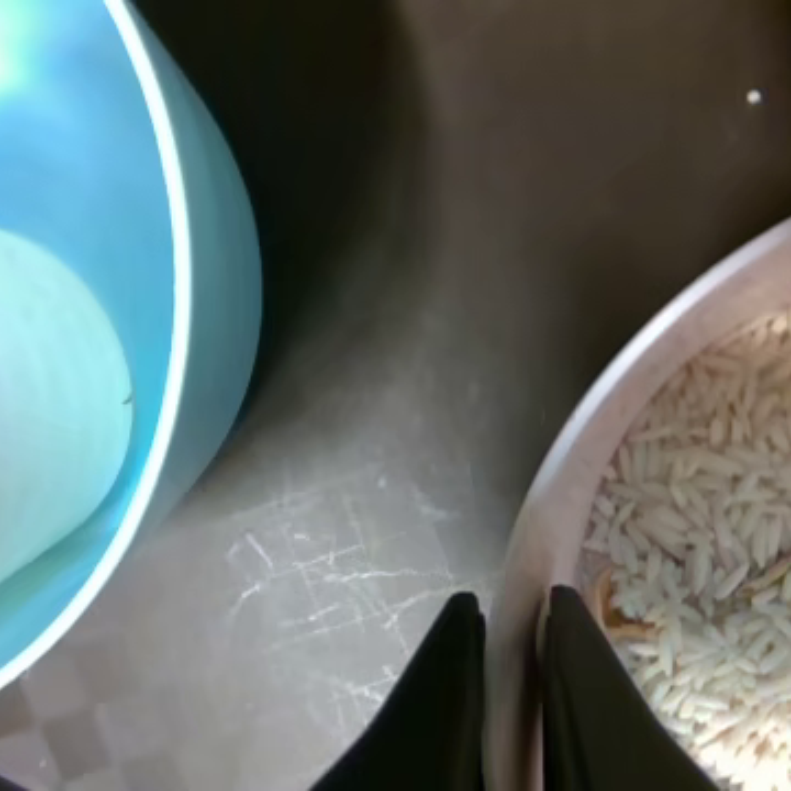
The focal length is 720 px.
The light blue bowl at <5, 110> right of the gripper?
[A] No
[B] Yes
A
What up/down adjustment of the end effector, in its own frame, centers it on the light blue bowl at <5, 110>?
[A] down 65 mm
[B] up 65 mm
B
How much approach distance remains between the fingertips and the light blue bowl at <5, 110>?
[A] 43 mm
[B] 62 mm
B
